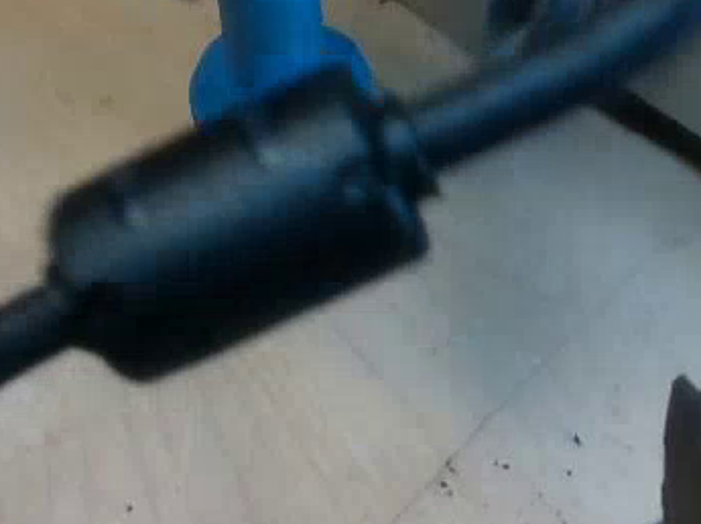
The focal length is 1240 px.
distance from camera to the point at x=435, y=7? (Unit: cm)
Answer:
35.6
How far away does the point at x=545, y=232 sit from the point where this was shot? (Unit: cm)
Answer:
32.9
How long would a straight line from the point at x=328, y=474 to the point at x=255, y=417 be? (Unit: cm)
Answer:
2.3
